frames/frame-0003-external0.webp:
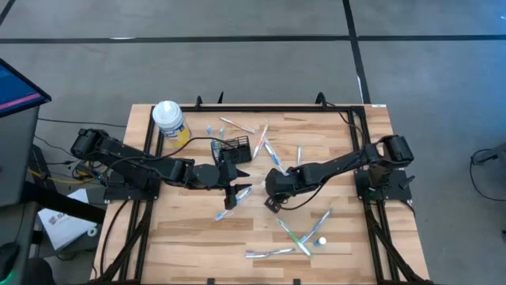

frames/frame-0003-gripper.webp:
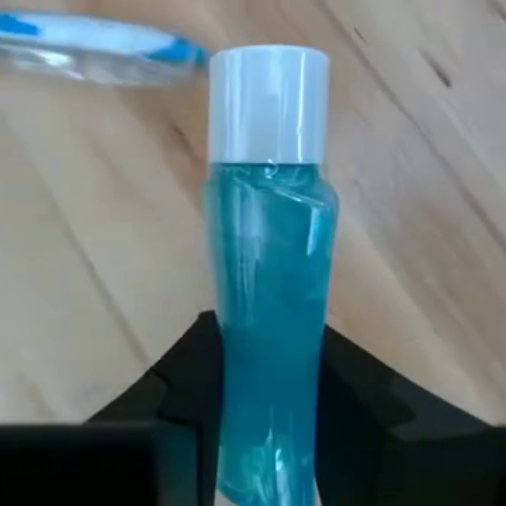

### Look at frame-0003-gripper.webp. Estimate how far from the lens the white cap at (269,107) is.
approximately 7.4 centimeters

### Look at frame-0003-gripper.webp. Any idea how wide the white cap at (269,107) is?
approximately 2.0 centimeters

